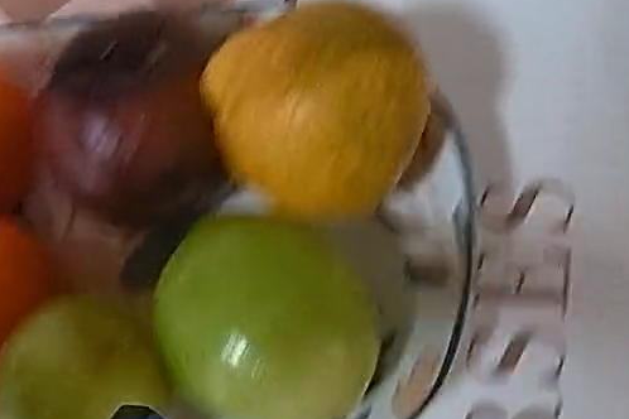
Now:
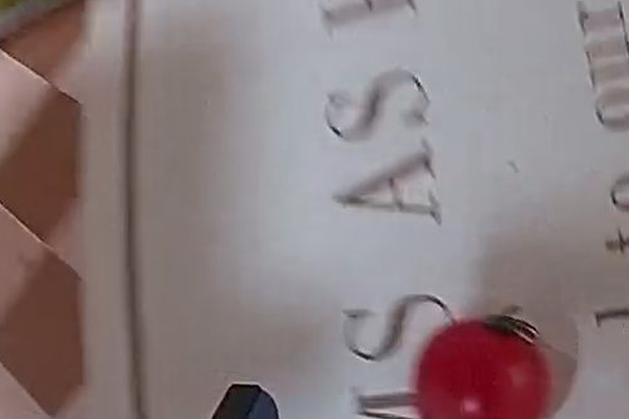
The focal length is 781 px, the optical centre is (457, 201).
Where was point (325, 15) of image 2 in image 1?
out of view
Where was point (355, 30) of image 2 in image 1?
out of view
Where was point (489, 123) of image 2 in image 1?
out of view
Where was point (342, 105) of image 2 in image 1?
out of view
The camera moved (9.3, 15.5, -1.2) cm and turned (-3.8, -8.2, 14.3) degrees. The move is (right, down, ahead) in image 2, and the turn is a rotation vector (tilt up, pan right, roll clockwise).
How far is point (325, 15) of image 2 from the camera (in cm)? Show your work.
Match in image 1: out of view, so can't triangulate
Estimated depth ≈ 21.9 cm
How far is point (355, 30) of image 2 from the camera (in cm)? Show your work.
Match in image 1: out of view, so can't triangulate
Estimated depth ≈ 21.4 cm
